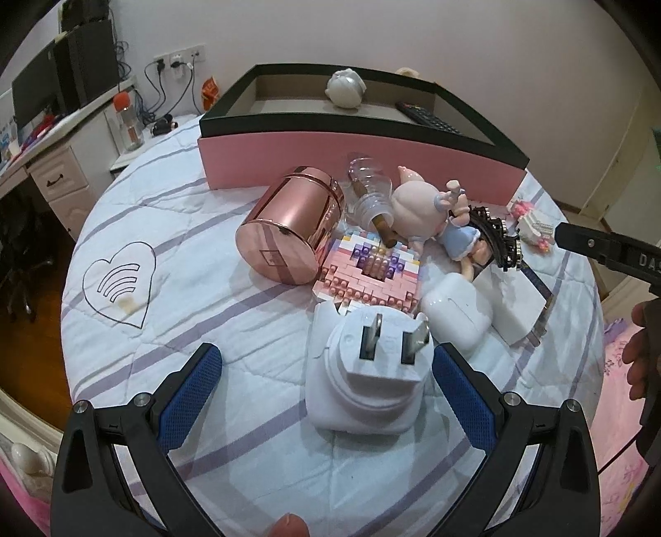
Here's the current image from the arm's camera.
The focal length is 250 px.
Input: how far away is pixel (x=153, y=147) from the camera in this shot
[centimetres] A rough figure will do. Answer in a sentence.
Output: In camera coordinates, pixel (x=153, y=147) has a depth of 23 centimeters.
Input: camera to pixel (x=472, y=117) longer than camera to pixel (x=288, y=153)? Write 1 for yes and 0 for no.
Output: 1
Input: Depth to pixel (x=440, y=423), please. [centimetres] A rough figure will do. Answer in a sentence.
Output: The camera is separated from pixel (x=440, y=423) by 10 centimeters.
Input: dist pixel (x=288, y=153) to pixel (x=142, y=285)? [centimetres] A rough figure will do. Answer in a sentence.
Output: In the real scene, pixel (x=288, y=153) and pixel (x=142, y=285) are separated by 13 centimeters, point to point.
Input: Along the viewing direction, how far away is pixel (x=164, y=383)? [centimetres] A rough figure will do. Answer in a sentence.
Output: Pixel (x=164, y=383) sits 7 centimeters from the camera.
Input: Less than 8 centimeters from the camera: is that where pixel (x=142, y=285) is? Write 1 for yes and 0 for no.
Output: 0
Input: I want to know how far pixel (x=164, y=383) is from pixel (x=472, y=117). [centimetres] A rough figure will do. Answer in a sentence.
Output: The distance from pixel (x=164, y=383) to pixel (x=472, y=117) is 37 centimeters.
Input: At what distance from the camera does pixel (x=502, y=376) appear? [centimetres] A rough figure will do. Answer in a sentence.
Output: Pixel (x=502, y=376) lies at roughly 11 centimeters from the camera.
